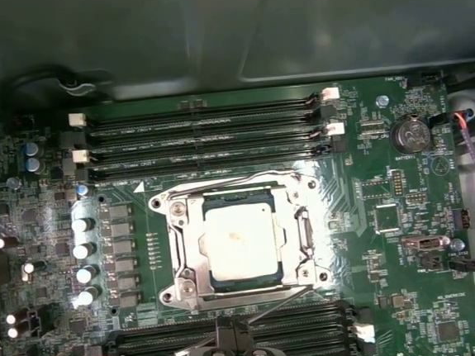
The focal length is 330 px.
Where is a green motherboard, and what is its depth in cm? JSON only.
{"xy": [354, 149], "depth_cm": 20.2}
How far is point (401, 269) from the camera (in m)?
0.200
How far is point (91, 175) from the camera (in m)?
0.180
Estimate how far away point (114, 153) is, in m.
0.191
